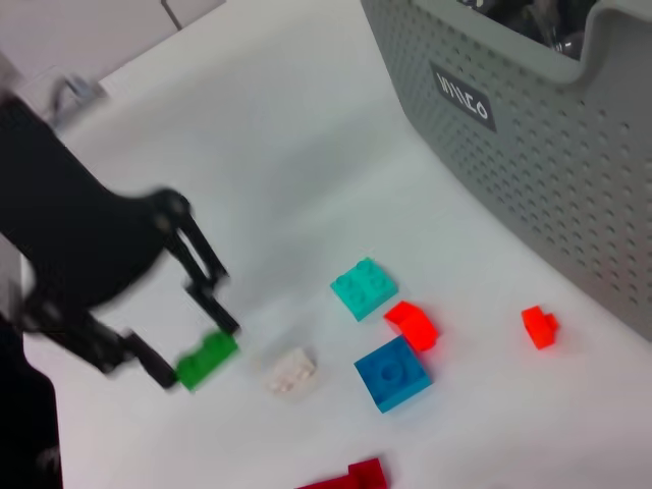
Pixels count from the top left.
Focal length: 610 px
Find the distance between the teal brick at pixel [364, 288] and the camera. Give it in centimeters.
Approximately 38.2 cm.
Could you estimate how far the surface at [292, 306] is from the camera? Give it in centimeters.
Approximately 40.7 cm.
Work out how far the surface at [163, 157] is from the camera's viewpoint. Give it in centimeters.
Approximately 58.5 cm.
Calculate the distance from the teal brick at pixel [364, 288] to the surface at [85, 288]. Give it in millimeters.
Approximately 163 mm.
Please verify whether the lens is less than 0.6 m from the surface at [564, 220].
Yep.
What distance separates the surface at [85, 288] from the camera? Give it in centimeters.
Approximately 29.1 cm.
